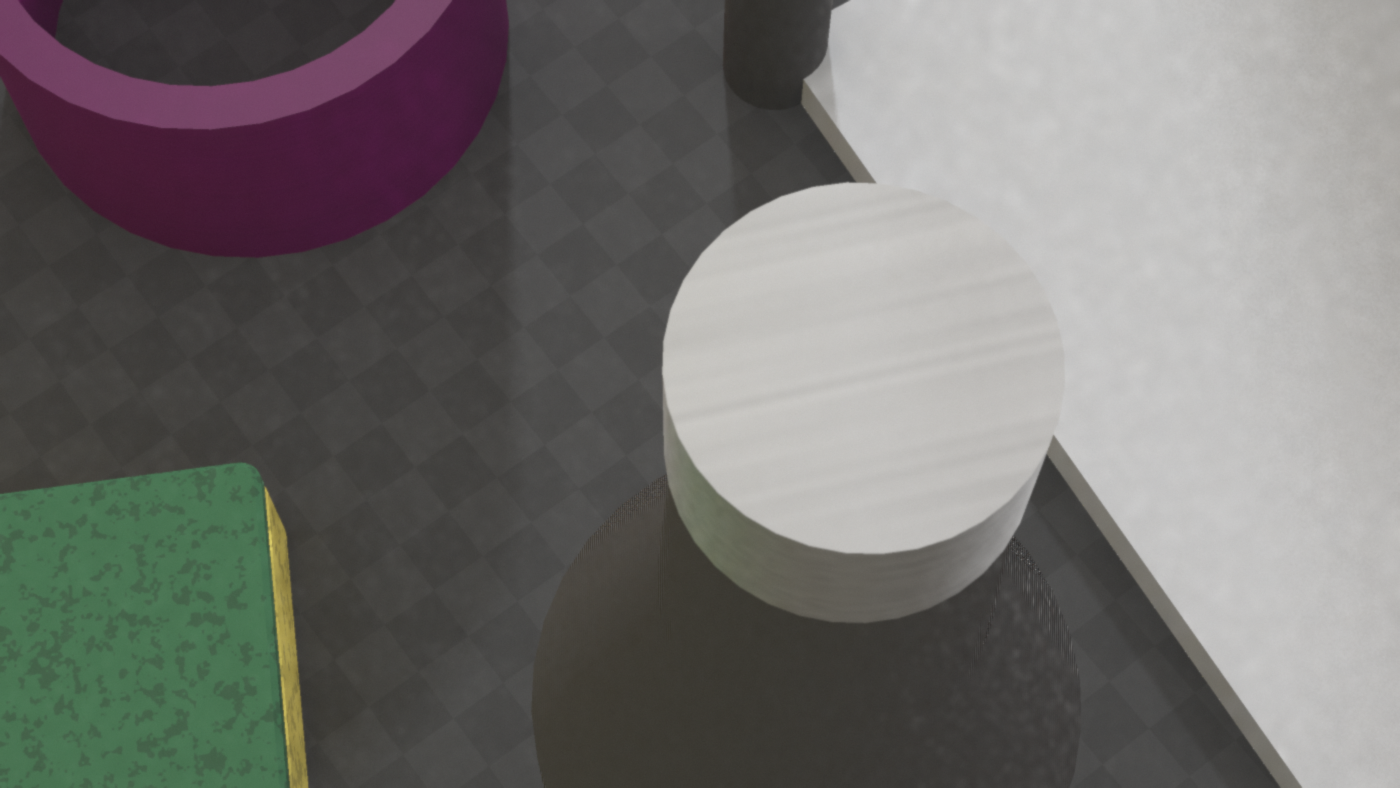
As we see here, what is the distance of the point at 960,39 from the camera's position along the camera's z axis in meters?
0.451

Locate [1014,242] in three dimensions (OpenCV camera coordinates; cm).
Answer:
(5.5, -2.6, 43.5)

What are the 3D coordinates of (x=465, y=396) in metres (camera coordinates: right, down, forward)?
(-0.041, 0.000, 0.433)

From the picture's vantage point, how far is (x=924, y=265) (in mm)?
188

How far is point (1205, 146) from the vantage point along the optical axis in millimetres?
443

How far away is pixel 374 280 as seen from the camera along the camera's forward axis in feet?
1.449

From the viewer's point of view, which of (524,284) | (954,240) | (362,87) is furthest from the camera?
(524,284)

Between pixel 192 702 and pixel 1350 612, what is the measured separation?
7.38 inches

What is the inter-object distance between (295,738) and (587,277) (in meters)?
0.099

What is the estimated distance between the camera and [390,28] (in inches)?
15.98

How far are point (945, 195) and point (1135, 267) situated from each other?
0.116 ft

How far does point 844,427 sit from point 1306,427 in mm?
256

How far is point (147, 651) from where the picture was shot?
0.384m

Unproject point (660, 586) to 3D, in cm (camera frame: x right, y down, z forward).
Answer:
(-0.4, 1.8, 22.9)

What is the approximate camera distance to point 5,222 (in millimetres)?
445

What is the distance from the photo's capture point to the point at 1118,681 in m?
0.415

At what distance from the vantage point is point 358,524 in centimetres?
42.4

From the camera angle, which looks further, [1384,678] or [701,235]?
[701,235]

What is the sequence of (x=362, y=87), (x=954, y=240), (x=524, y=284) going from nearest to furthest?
1. (x=954, y=240)
2. (x=362, y=87)
3. (x=524, y=284)

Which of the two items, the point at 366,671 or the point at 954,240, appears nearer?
the point at 954,240

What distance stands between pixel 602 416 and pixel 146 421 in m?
0.079

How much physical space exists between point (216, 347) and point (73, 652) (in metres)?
0.072

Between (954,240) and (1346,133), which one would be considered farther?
(1346,133)
